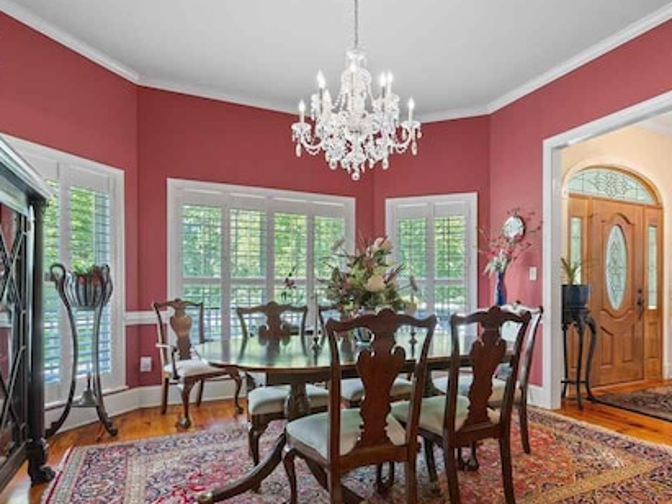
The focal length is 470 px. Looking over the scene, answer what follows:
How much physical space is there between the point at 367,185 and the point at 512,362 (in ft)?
11.3

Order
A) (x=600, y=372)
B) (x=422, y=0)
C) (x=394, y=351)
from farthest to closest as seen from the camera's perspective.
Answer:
(x=600, y=372) > (x=422, y=0) > (x=394, y=351)

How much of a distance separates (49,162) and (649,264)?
588 centimetres

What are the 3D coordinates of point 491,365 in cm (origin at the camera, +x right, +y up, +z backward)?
(71, -52, -204)

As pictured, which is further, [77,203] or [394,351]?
[77,203]

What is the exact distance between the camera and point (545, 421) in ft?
11.4

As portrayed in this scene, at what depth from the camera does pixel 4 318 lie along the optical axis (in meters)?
2.17

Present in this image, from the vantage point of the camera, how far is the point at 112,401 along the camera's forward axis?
394 centimetres

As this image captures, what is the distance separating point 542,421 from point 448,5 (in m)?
3.10

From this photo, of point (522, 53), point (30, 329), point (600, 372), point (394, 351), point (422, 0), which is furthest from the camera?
point (600, 372)

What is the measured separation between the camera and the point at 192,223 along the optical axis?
14.9ft

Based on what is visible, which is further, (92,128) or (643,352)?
(643,352)

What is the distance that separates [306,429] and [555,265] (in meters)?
2.94

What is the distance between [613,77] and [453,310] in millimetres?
2598

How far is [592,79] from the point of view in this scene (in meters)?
3.71

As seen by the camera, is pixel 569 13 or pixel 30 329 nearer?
pixel 30 329

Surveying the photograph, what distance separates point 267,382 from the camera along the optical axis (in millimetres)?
2191

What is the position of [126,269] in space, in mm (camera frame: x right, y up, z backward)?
(-1797, -166, -4189)

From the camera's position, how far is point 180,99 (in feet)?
14.9

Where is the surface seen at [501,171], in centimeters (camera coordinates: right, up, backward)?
(170, 81, -472)

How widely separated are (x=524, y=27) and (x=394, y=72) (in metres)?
1.15

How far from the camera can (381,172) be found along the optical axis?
5298 mm

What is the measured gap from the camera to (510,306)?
4.21 meters
